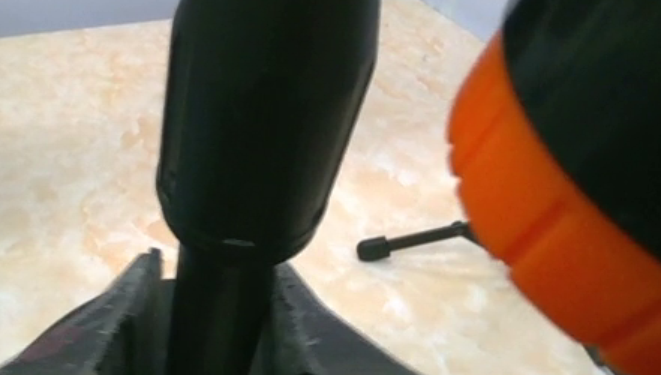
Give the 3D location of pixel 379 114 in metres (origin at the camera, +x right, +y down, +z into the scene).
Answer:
(0.044, -0.068, 0.621)

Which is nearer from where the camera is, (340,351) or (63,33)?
(340,351)

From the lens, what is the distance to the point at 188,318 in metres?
0.116

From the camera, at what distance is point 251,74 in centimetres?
8.1

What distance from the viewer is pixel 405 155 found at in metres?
0.574

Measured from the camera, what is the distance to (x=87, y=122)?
1.728 feet

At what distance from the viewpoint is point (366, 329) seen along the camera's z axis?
1.352ft

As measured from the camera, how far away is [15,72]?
1.864ft

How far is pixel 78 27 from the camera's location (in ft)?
2.307

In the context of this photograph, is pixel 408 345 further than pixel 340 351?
Yes

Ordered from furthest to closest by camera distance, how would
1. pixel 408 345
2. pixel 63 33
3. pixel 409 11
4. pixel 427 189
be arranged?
pixel 409 11 > pixel 63 33 > pixel 427 189 > pixel 408 345

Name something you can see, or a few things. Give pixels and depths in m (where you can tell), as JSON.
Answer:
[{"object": "orange ring", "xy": [612, 248]}, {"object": "thick collar", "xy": [267, 98], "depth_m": 0.083}, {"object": "stand leg", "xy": [414, 243], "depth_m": 0.454}]

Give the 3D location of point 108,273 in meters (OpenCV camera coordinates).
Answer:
(-0.143, 0.056, 0.403)

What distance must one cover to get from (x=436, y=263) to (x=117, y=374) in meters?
0.406

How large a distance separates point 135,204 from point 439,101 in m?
0.331

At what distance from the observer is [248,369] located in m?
0.129

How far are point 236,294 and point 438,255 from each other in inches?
14.96
